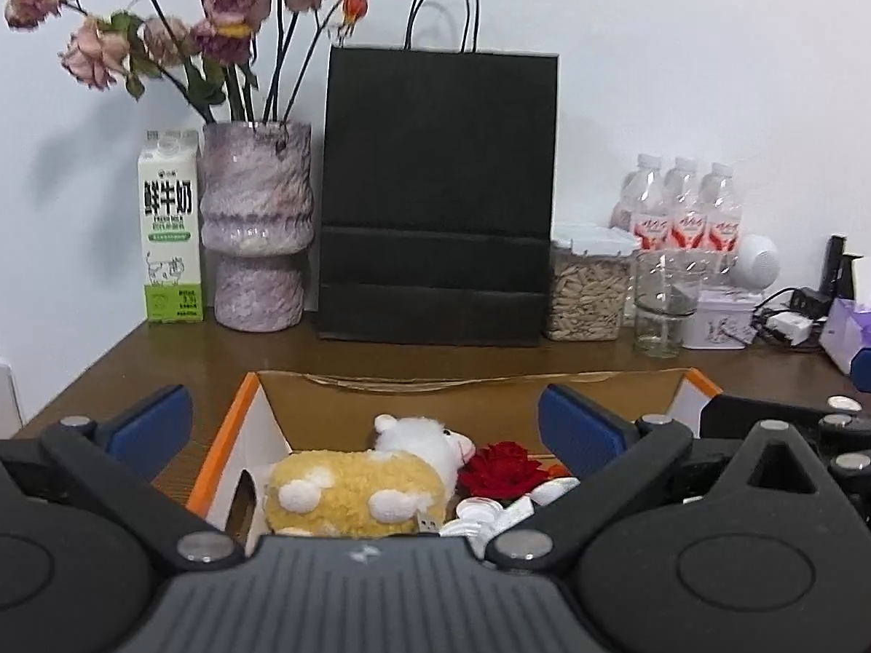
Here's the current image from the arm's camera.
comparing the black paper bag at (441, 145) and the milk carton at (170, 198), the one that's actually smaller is the milk carton.
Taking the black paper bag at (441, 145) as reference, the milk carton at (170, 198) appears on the left side in the photo.
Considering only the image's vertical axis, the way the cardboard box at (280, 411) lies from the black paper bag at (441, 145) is down.
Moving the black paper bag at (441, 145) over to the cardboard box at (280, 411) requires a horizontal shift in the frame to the left.
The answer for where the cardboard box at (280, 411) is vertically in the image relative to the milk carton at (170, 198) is down.
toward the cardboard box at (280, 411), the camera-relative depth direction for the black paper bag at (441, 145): closer
